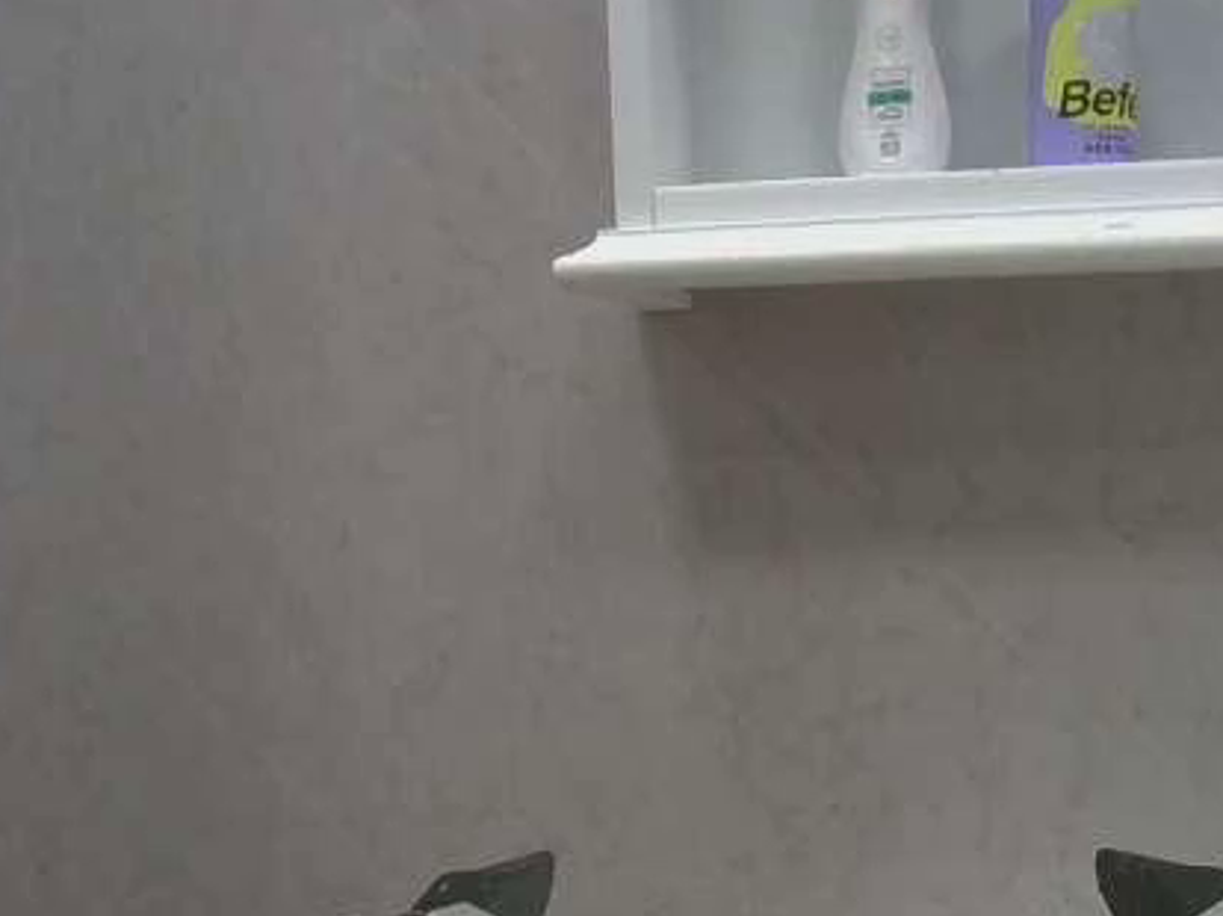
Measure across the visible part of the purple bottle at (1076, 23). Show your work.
Actual span ~ 4.1 cm
Opposite edges: (1032, 23), (1132, 23)
Span in pixels = 1132 - 1032 = 100 px
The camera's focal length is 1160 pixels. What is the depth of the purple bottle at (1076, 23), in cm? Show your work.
Depth = focal length * actual span / span in pixels = 1160 * 4.1 / 100 = 47.6 cm
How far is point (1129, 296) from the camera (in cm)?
56.3
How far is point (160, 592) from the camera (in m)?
0.67
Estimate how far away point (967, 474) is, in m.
0.59
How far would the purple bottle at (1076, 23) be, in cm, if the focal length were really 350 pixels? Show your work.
Depth = focal length * actual span / span in pixels = 350 * 4.1 / 100 = 14.3 cm
